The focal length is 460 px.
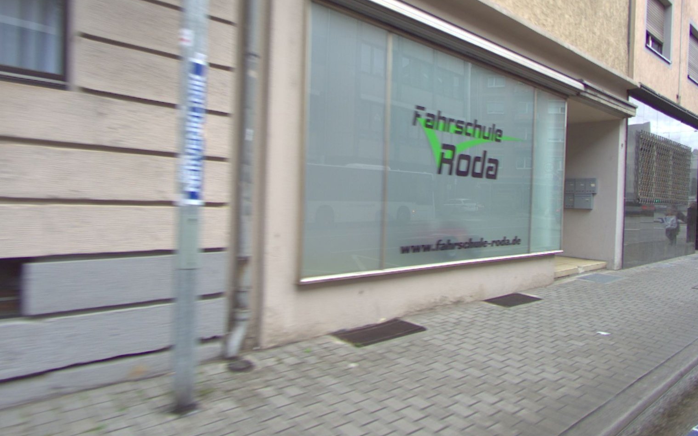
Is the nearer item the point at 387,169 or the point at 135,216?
the point at 135,216

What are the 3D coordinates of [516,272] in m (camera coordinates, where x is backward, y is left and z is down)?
(-6.98, -2.52, 0.79)

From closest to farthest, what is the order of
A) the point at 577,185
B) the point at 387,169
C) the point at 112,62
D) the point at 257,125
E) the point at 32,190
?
the point at 32,190 < the point at 112,62 < the point at 257,125 < the point at 387,169 < the point at 577,185

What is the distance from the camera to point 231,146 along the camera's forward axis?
388 centimetres

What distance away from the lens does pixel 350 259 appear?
5372mm

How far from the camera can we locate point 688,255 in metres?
12.5

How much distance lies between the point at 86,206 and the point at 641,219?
11.1m

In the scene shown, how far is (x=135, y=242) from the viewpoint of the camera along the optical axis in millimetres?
3302

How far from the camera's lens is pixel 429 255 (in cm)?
566

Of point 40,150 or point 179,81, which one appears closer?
point 40,150

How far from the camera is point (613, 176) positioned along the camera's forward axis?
31.9 feet

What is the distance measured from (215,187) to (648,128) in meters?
10.2

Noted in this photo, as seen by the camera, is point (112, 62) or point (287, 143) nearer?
point (112, 62)

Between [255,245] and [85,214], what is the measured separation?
142cm

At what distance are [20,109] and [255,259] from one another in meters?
2.06

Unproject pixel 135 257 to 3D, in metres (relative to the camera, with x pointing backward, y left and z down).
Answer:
(-3.30, 1.55, 0.28)

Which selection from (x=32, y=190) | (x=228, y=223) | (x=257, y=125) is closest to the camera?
(x=32, y=190)

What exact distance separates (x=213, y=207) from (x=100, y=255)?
35.1 inches

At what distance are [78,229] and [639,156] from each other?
1077 centimetres

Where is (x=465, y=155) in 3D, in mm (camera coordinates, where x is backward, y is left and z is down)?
(-5861, -1486, -775)

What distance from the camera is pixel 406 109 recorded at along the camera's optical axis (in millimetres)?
5519

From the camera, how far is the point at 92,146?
3.11 metres

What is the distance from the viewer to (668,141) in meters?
11.4
